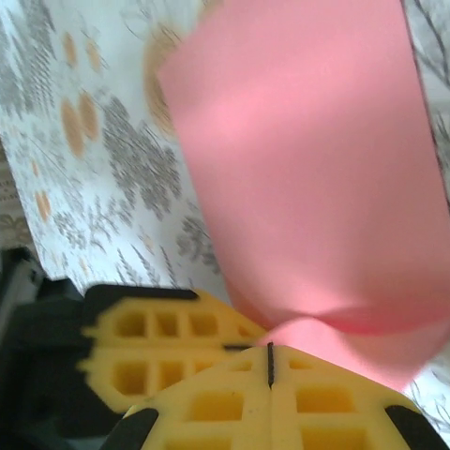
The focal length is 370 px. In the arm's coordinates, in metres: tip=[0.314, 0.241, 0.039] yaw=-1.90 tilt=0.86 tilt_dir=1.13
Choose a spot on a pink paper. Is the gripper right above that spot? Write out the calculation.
Pink paper: at (295, 97)
Where the gripper would land: (339, 321)
Error right in the image ≈ -0.018 m
Error up in the image ≈ 0.063 m
Image right, in the arm's axes = (cos(yaw), sin(yaw)) = (cos(-1.90), sin(-1.90)) = (-0.323, -0.946)
Image up, in the arm's axes = (-sin(yaw), cos(yaw)) = (0.946, -0.323)
Move = error right × image right + error up × image up = -0.018 × (-0.323, -0.946) + 0.063 × (0.946, -0.323) = (0.065, -0.003) m
Goal = tip + move = (0.314, 0.241) + (0.065, -0.003) = (0.379, 0.238) m
Distance to move = √(0.065² + (-0.003)²) = 0.065 m
Lined up (within 0.02 m)? 0.065 ≥ 0.02, so no
